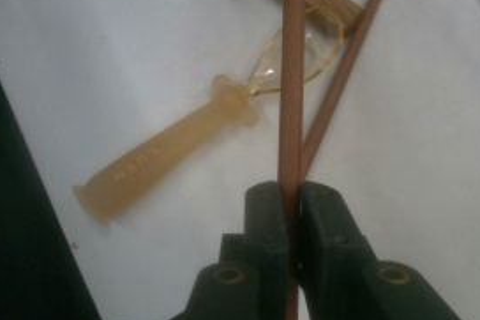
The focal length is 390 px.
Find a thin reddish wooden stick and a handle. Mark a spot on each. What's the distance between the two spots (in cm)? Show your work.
Thin reddish wooden stick: pixel (320, 126), depth ~ 17.0 cm
Handle: pixel (119, 184), depth ~ 14.8 cm
Difference in the image plane ~ 8.5 cm
Depth difference = 17.0 - 14.8 = 2.2 cm
Total distance = sqrt(difference in the image plane**2 + depth difference**2) = sqrt(8.5**2 + 2.2**2) = 8.8 cm
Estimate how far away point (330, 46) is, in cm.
17.4
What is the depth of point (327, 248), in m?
0.07
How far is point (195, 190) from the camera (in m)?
0.17
